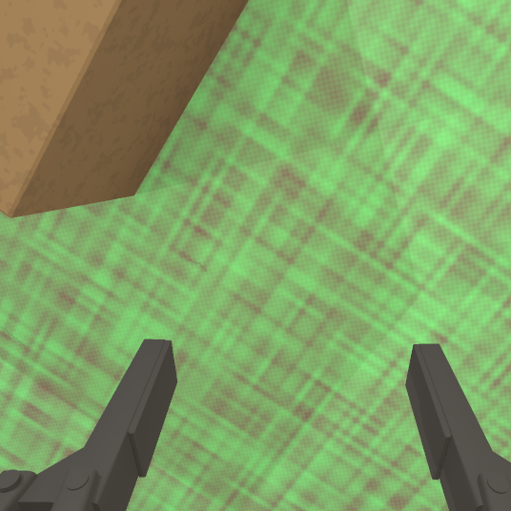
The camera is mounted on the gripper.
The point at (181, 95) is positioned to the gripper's left.
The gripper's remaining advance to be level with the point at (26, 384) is 47 mm.
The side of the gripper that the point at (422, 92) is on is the right.
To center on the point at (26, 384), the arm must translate left.
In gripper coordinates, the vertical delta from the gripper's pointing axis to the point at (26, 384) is 56 mm down.
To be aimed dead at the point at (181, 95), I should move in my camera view up.
